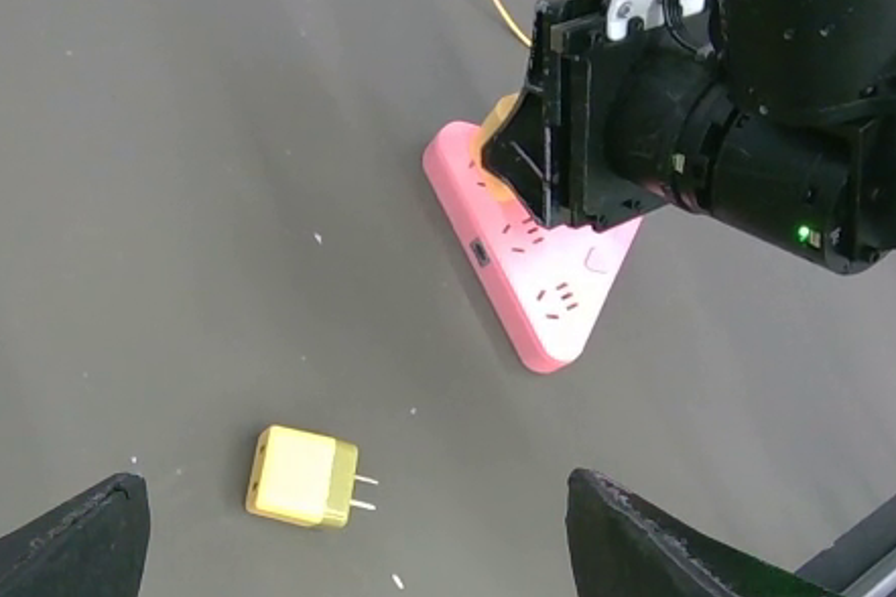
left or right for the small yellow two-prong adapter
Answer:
left
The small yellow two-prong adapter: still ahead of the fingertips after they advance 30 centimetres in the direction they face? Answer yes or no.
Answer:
no
